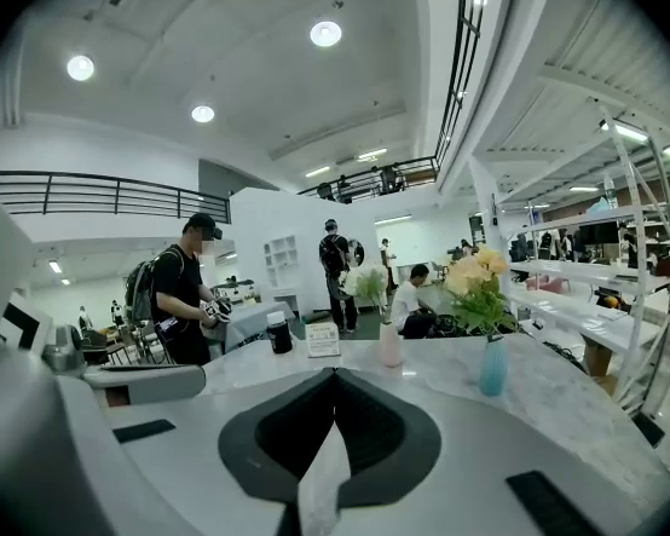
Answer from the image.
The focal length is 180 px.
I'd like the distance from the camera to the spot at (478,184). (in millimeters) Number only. 2156
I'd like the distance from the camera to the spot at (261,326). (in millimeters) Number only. 1495
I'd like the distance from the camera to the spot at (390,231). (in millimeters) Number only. 5069
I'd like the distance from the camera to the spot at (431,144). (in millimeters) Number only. 4247
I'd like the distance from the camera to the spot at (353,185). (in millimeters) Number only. 5177
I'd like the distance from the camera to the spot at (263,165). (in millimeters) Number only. 5775
